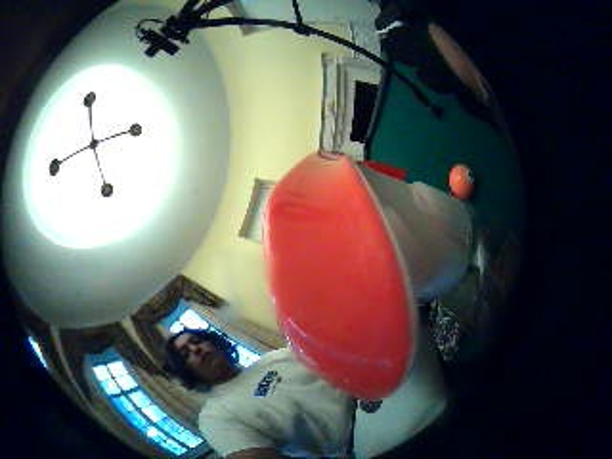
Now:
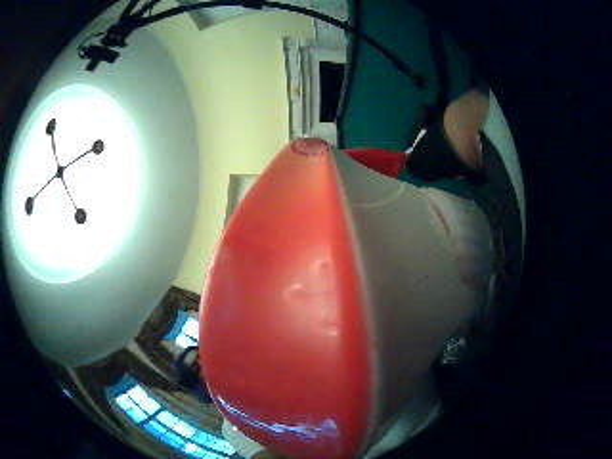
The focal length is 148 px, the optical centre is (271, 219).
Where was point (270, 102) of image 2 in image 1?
[305, 114]
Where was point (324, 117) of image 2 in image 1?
[354, 135]
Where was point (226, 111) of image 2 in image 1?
[261, 117]
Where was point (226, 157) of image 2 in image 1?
[255, 161]
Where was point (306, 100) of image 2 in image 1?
[340, 115]
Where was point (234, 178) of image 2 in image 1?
[258, 183]
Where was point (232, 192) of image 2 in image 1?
[255, 195]
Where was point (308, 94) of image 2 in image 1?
[342, 109]
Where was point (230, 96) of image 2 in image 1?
[267, 103]
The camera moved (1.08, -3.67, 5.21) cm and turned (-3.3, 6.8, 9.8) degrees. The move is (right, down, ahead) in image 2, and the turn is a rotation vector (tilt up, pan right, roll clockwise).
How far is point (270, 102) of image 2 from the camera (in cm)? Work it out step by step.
Same point in image 1: (305, 114)
Lens distortion: too large to triangulate
Depth: about 234.6 cm
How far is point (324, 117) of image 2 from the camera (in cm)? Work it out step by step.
Same point in image 1: (354, 135)
Lens distortion: too large to triangulate
Depth: about 224.7 cm
